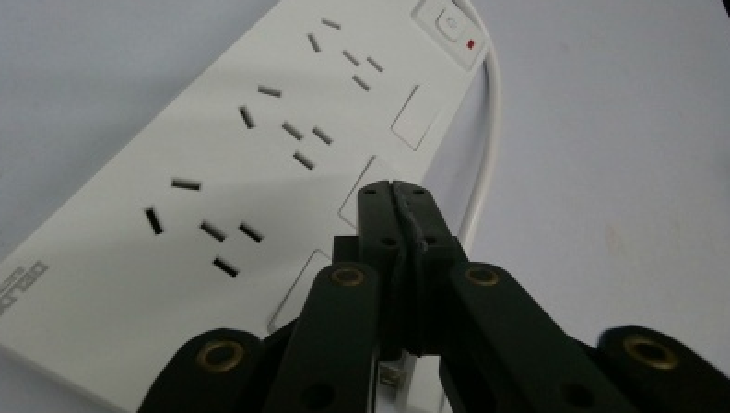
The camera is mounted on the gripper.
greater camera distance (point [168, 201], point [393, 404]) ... point [393, 404]
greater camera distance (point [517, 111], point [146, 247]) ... point [517, 111]
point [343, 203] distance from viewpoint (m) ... 0.141
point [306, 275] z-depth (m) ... 0.127
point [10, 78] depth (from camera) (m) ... 0.125
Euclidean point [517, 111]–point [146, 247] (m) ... 0.216
